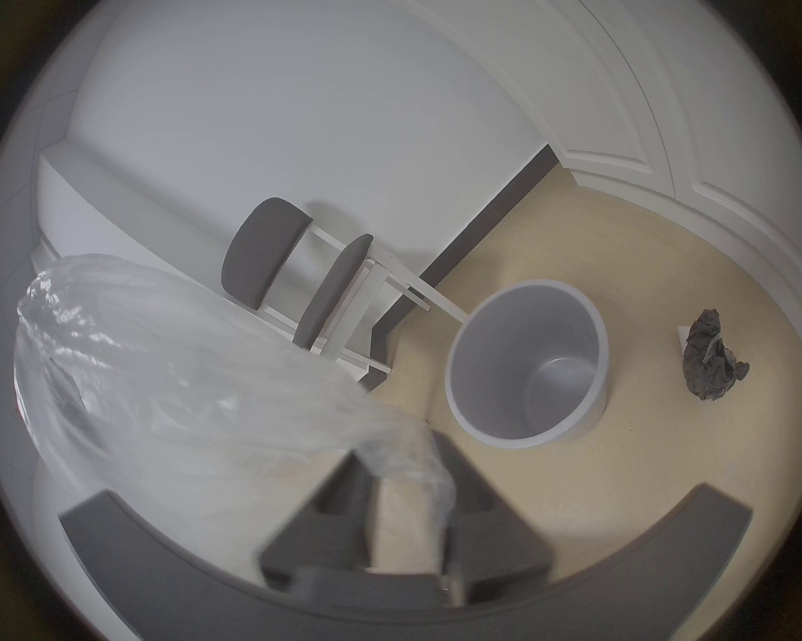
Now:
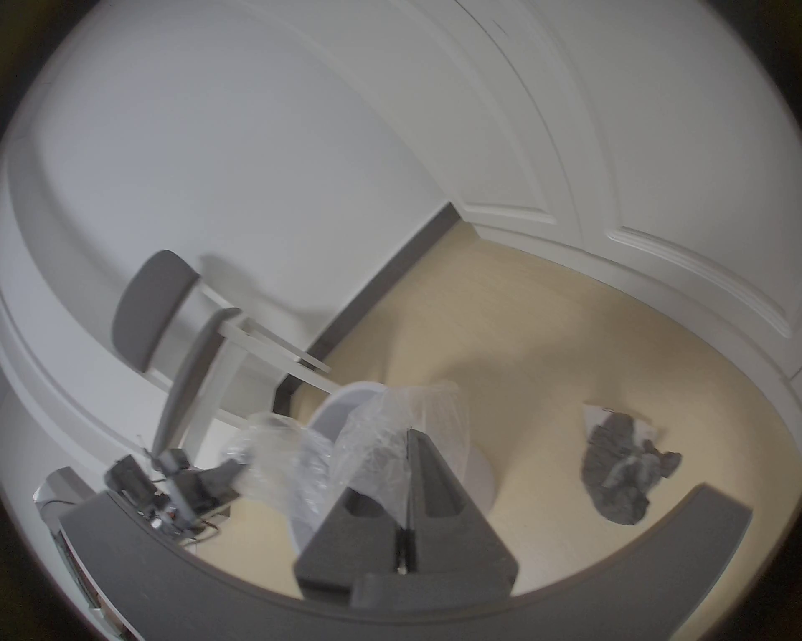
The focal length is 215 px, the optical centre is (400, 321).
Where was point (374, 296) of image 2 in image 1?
[472, 239]
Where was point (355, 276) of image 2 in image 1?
[456, 219]
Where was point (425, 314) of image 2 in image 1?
[530, 252]
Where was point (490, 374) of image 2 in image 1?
[599, 302]
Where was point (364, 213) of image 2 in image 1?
[465, 159]
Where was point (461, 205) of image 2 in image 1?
[561, 150]
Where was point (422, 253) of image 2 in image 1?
[518, 198]
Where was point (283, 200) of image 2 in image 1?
[387, 147]
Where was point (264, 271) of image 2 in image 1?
[370, 215]
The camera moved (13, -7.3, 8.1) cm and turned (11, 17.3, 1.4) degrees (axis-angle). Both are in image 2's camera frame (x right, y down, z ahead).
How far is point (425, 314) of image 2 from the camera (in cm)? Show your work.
Match in image 1: (530, 252)
Lens distortion: too large to triangulate
Depth by eye: about 64.3 cm
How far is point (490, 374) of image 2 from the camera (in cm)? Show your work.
Match in image 1: (599, 302)
Lens distortion: too large to triangulate
Depth by eye: about 39.8 cm
